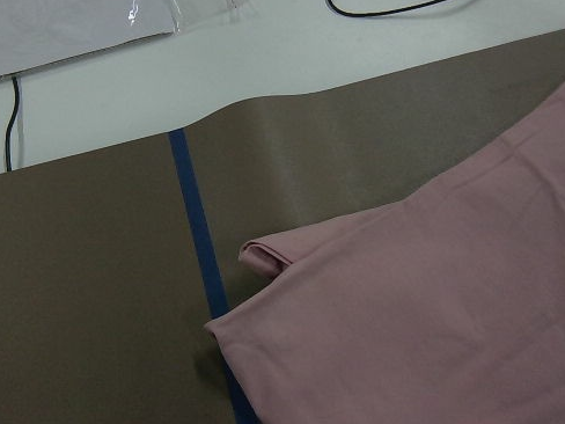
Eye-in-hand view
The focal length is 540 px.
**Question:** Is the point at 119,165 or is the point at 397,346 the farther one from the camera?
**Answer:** The point at 119,165

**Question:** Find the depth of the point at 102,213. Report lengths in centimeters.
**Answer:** About 31.7 cm

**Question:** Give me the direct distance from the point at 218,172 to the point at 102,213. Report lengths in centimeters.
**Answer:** About 7.4 cm

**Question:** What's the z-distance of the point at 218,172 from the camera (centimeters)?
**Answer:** About 32.7 cm

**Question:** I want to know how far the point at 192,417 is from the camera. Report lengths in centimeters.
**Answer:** About 26.5 cm

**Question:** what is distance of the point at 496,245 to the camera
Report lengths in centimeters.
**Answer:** About 30.3 cm

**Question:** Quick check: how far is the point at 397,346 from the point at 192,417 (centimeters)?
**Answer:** About 10.8 cm

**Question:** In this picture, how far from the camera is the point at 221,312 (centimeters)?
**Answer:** About 28.9 cm

